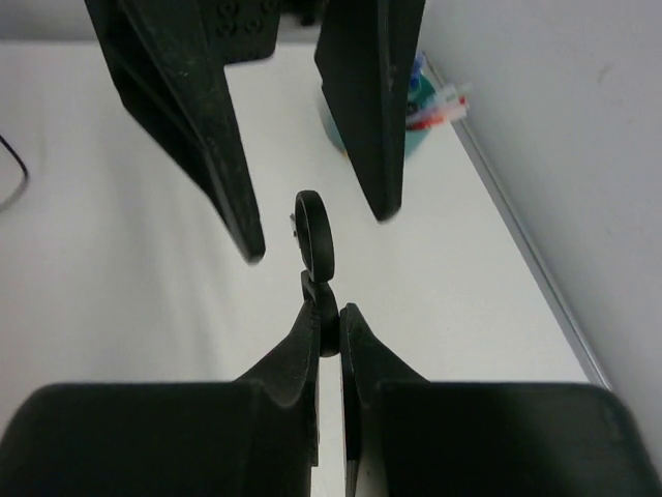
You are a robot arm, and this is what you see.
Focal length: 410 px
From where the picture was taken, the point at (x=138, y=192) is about 49 centimeters away.
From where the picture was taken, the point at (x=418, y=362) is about 50 centimeters away.
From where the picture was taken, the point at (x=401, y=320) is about 52 centimeters away.
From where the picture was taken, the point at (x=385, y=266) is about 55 centimeters away.
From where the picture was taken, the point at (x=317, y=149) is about 60 centimeters away.
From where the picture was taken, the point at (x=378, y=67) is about 12 centimeters away.
